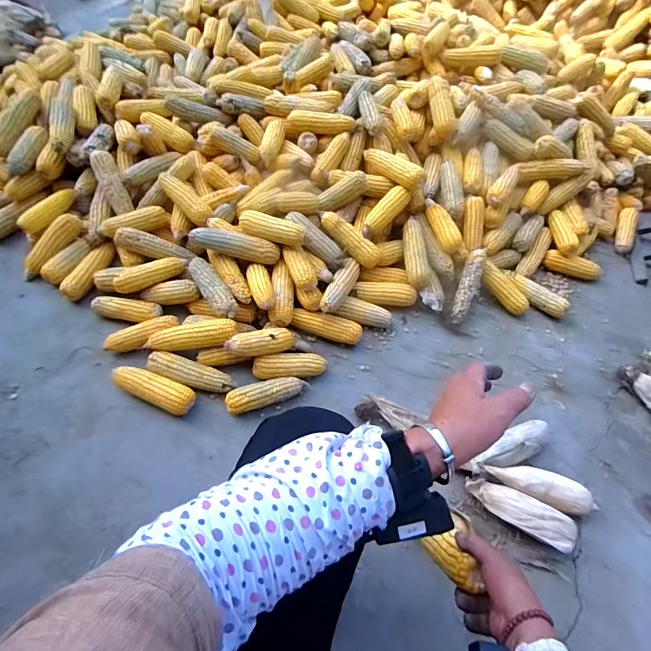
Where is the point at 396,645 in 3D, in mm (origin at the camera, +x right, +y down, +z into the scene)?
(114, 513, 625)

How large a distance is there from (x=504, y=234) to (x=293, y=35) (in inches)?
40.00

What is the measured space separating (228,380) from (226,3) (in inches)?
60.12

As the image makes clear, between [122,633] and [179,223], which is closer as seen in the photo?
[122,633]

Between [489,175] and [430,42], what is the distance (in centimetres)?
56.5

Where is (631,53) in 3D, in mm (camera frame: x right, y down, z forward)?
(1134, -1010, 1445)

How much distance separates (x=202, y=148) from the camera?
105.0 centimetres

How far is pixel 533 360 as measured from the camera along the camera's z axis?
0.932 meters

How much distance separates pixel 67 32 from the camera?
5.814 feet

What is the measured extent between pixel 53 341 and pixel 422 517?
2.859 feet

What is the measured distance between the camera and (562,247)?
1.060 m

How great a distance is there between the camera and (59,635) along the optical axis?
18.6 cm

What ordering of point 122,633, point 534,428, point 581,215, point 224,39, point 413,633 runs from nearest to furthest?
point 122,633 < point 413,633 < point 534,428 < point 581,215 < point 224,39

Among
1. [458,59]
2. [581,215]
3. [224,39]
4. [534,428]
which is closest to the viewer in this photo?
[534,428]

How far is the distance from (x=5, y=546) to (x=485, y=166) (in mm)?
1345

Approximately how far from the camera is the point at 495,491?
2.355 ft

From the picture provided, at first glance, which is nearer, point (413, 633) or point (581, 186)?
point (413, 633)

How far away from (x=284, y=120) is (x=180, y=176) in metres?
0.327

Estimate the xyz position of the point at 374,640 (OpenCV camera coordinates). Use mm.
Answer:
(78, 496, 614)

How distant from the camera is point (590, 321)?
1004 mm

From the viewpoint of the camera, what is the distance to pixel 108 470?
29.17 inches

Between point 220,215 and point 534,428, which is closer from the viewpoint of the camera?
point 534,428

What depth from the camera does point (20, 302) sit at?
90.8cm
